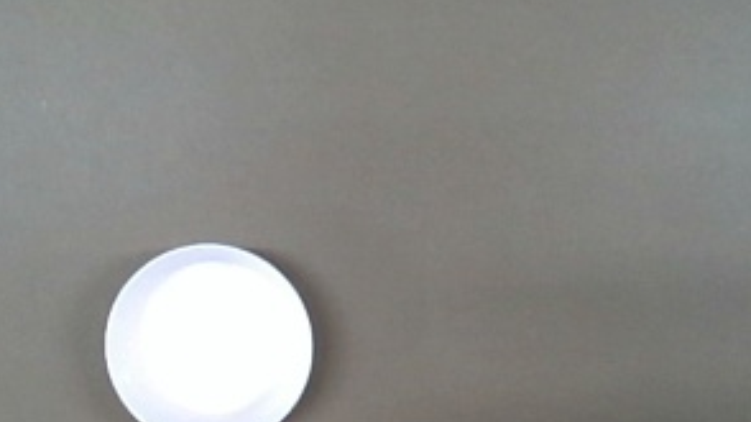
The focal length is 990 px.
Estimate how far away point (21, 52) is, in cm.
59.6
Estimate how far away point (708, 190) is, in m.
0.607
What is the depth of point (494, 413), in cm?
62.2
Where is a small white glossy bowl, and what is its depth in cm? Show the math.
Pixel: (205, 323)
Edges: (136, 273), (280, 417)
Span in the image = sqrt((280 - 136)^2 + (417 - 273)^2) = 204 px
Actual span ≈ 12.2 cm
Depth = focal length * actual span / span in the image = 990 * 12.2 / 204 = 59.2 cm
